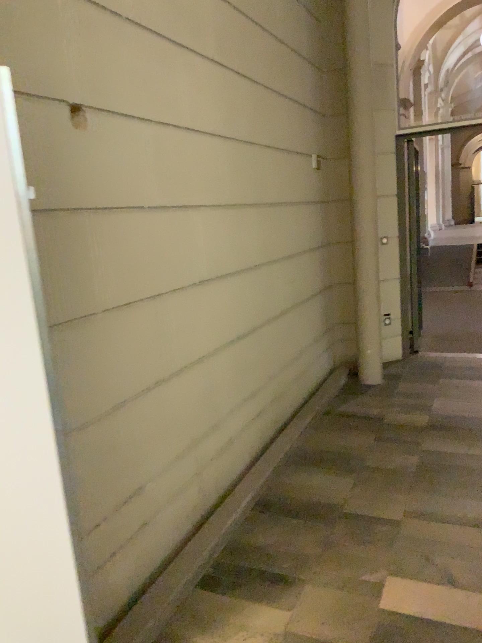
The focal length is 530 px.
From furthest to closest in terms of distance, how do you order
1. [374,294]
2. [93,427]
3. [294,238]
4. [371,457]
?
[374,294], [294,238], [371,457], [93,427]

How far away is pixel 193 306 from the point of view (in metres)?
2.79

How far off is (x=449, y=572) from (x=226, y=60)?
9.42 ft

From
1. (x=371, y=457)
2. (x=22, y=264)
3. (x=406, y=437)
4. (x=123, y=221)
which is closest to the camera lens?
(x=22, y=264)

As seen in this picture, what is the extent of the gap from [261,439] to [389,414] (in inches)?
40.6

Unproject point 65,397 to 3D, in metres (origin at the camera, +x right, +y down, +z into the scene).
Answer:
(-0.63, 0.30, 1.91)

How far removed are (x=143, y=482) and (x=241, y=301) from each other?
134 cm

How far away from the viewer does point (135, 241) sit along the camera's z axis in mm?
2318

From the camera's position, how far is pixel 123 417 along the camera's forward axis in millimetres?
2246

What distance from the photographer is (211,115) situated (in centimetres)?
294

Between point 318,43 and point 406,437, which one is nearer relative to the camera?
point 406,437

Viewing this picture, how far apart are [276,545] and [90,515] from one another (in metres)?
0.93

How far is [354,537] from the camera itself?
8.32ft

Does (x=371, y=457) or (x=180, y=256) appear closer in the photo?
(x=180, y=256)

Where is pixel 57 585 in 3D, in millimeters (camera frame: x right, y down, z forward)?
(-497, 738, 1454)

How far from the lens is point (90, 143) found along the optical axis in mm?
2043

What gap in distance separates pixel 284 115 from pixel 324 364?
217 cm

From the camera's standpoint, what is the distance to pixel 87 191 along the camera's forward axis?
2.03 m

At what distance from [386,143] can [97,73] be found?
115 inches

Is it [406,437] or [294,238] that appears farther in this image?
[294,238]

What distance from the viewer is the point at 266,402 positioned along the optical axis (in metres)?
3.68

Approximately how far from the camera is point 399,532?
2.54 meters

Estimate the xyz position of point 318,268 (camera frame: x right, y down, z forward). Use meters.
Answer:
(0.71, -0.41, 4.82)
